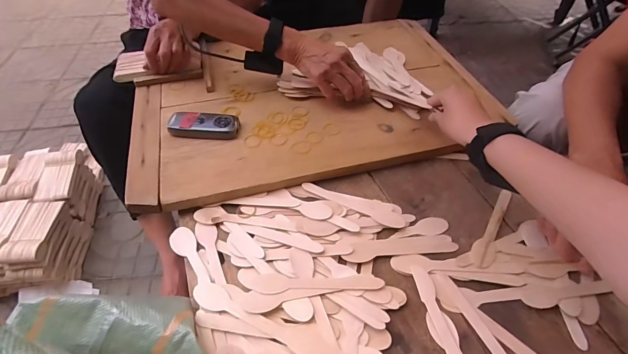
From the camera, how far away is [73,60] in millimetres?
1612

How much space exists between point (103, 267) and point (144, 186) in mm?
563

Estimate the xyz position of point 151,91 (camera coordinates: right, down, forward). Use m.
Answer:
(-0.308, -0.162, 0.652)

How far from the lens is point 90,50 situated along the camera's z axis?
1.70 meters

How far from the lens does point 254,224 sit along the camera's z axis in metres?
0.48

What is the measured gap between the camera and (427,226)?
18.89 inches

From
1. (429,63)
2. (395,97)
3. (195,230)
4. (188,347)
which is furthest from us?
(429,63)

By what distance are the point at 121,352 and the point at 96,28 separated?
2.12m

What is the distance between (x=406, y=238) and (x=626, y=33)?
0.48 m

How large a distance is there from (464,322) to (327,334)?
160 millimetres

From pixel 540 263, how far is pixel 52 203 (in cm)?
100.8

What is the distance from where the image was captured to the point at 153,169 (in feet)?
1.71

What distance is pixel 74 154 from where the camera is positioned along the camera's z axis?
0.94m

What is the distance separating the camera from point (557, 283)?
421 mm

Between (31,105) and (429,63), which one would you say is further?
(31,105)

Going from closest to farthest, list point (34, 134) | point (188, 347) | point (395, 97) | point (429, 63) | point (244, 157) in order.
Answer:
point (188, 347) < point (244, 157) < point (395, 97) < point (429, 63) < point (34, 134)

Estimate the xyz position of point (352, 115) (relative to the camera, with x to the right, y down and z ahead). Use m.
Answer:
(0.069, -0.108, 0.608)

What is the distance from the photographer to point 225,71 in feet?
2.27

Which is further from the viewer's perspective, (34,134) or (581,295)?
(34,134)

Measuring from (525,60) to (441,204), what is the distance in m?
1.74

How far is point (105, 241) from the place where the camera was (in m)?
0.94

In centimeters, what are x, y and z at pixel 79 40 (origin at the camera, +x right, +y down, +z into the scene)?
(-118.0, -68.4, 173.5)

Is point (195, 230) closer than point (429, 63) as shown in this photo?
Yes
